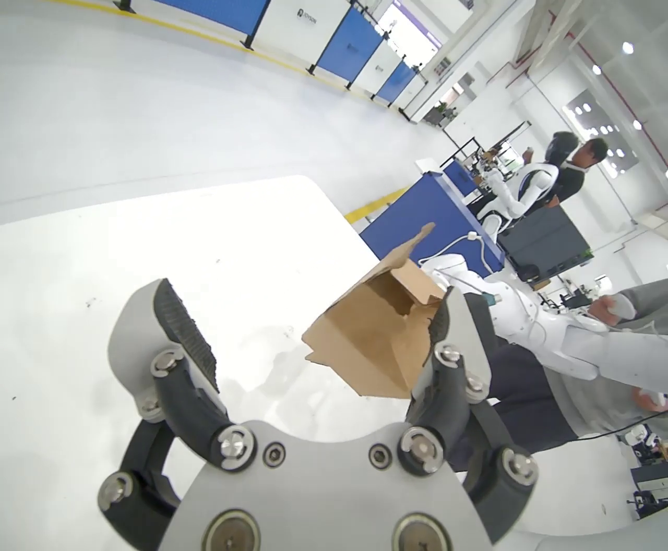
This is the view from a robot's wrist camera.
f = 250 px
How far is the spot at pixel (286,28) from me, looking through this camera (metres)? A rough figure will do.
2.94 metres.
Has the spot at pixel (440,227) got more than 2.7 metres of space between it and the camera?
No.
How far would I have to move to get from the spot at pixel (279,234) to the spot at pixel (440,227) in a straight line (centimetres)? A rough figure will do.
110 centimetres.
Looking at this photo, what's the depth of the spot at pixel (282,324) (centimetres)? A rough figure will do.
43 centimetres.
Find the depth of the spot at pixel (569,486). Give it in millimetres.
2322 millimetres.
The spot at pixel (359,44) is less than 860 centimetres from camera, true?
Yes.
